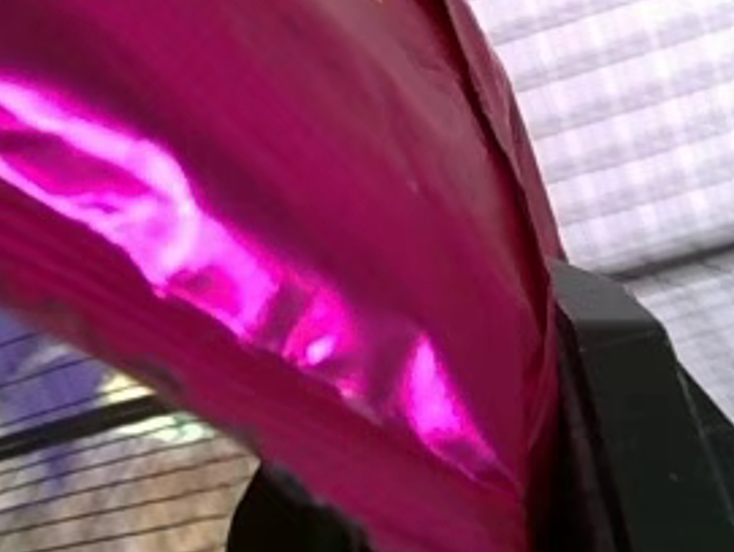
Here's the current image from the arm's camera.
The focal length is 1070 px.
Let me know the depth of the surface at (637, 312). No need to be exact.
3 inches.

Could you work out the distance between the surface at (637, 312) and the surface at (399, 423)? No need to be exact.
1 inch.

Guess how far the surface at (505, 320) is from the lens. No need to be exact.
3 inches.

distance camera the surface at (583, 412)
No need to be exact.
3 inches.

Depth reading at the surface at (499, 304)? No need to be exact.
3 inches.

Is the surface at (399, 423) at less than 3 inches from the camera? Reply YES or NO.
YES.

